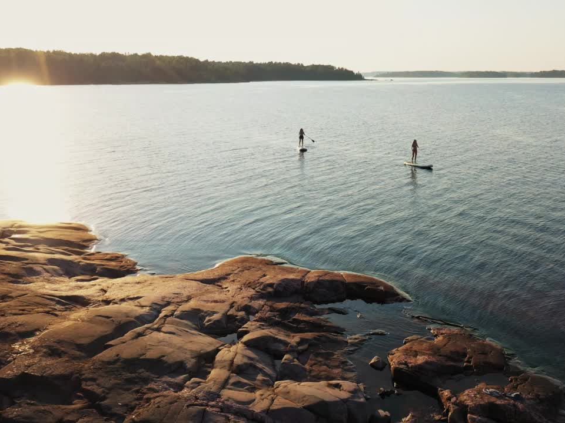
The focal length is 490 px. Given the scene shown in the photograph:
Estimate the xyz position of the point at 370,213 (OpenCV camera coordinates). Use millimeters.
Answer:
(7591, 179, 41957)

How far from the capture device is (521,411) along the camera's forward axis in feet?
54.5

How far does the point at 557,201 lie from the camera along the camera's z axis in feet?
140

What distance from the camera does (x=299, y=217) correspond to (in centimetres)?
4120

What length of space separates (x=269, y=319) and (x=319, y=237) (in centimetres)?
1319

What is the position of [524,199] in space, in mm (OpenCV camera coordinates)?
(22398, -1116, 44014)

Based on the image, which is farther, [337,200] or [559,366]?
[337,200]

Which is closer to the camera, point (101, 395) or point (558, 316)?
point (101, 395)

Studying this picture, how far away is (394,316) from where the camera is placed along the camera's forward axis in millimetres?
24813

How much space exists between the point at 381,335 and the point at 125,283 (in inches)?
547

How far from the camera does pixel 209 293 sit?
26075mm

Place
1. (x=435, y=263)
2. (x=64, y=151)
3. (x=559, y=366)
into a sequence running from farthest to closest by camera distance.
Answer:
1. (x=64, y=151)
2. (x=435, y=263)
3. (x=559, y=366)

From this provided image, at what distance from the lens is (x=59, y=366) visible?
18.1m

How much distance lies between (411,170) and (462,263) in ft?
96.6

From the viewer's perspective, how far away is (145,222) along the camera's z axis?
1629 inches

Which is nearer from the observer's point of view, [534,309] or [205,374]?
[205,374]

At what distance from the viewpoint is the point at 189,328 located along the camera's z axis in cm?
2213

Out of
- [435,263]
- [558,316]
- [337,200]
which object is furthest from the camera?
[337,200]

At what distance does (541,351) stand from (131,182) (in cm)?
4499

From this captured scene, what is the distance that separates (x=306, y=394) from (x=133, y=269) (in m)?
17.2

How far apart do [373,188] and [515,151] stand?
32.2m

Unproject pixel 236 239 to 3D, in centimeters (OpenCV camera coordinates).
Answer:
(-333, 211, 3666)

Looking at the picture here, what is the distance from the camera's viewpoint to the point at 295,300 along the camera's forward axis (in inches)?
1037
